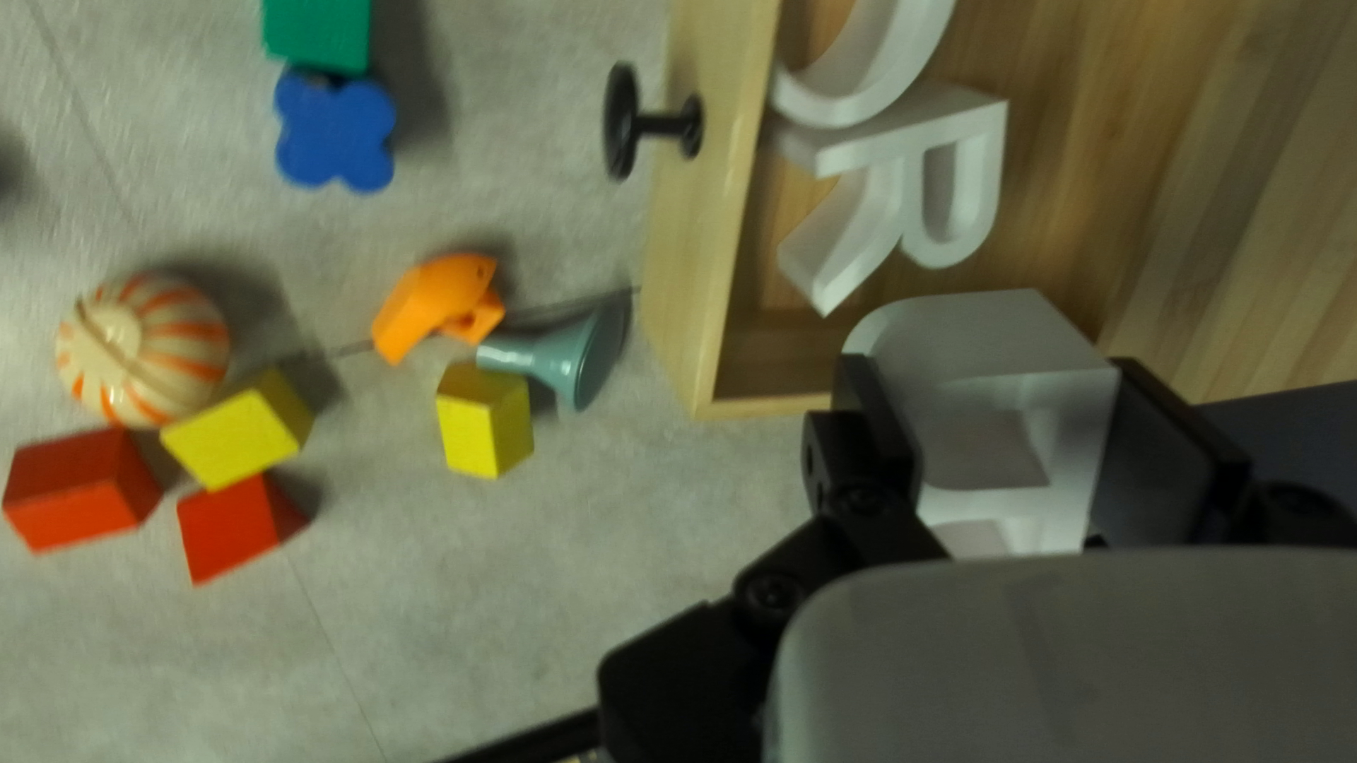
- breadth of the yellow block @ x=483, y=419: 0.040 metres
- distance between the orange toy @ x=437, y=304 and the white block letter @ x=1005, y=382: 0.232 metres
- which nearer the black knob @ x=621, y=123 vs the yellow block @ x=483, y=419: the black knob
